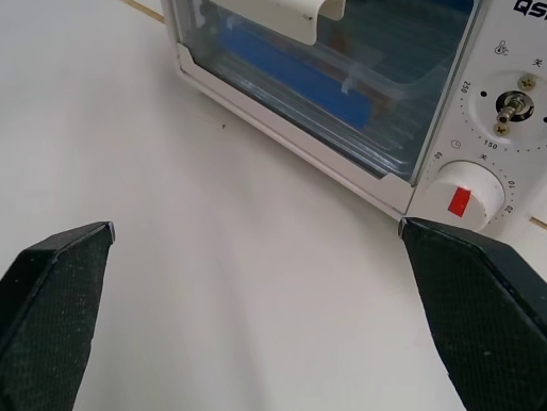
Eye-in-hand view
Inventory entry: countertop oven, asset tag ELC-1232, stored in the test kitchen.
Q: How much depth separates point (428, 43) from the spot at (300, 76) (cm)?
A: It's 8.4 cm farther away.
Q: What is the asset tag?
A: ELC-1232
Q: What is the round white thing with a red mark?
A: A control knob
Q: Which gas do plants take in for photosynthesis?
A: Carbon dioxide
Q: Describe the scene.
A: A white toaster oven with a glass door sits on a pale, smooth surface. Its control panel is on the right, with a round knob and an exposed metal shaft. Two dark gripper fingers reach in from the lower corners.
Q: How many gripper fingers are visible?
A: Two
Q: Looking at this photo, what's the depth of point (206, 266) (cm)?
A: The depth is 30.7 cm.
